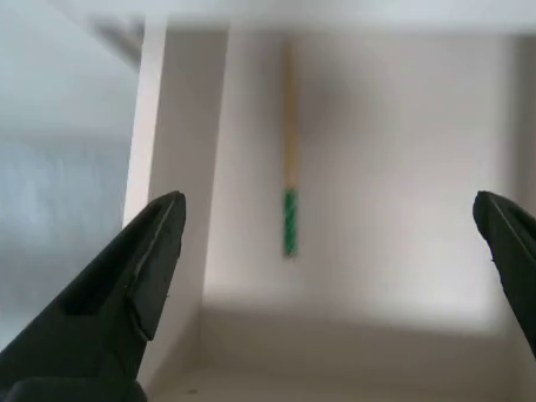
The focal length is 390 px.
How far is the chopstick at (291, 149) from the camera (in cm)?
43.4
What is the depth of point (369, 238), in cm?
41.1
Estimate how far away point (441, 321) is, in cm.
39.3
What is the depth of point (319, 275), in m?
0.411
